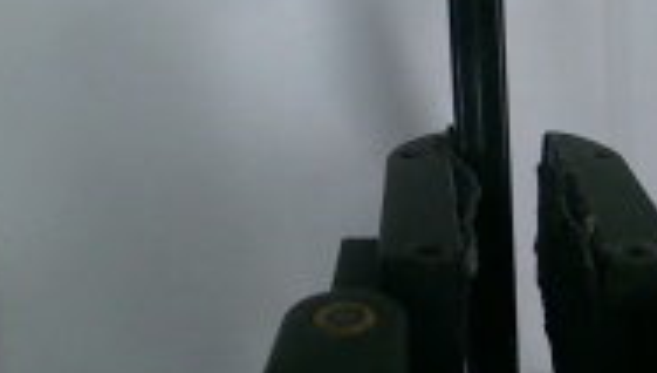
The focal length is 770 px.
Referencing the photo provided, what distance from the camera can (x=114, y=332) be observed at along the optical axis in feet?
0.506

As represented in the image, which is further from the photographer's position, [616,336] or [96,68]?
[96,68]

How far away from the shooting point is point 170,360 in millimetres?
150

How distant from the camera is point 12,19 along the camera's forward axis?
0.135 metres

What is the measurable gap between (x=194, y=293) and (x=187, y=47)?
0.154ft

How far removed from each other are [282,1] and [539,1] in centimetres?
5.6

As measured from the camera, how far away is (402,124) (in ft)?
0.467

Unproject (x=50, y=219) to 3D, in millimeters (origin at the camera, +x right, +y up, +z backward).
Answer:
(-49, -6, -147)

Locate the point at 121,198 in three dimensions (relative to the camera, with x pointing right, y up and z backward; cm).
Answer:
(-3.7, -0.2, -14.6)

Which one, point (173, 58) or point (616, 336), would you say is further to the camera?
point (173, 58)

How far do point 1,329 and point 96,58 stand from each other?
56mm

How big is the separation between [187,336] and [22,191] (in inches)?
1.54

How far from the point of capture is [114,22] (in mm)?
136

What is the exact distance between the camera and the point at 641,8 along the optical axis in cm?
15.9

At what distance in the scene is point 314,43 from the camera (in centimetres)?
14.1

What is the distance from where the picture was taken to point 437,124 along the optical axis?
0.142m

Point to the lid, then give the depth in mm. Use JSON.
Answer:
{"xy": [187, 1], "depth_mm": 136}
